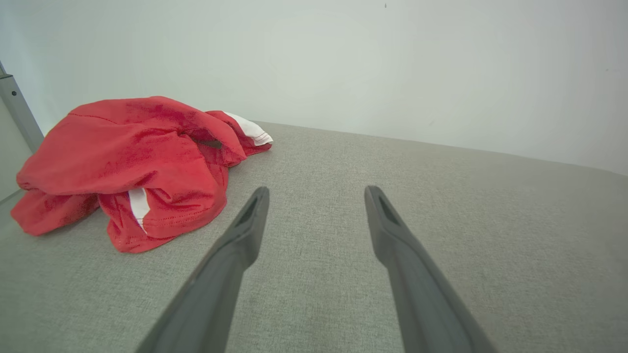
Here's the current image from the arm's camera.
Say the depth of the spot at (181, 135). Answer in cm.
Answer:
28.6 centimetres
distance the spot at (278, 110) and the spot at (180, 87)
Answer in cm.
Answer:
28.3 centimetres
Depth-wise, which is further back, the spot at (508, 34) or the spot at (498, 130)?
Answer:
the spot at (498, 130)
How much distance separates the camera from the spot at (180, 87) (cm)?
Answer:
65.8 centimetres
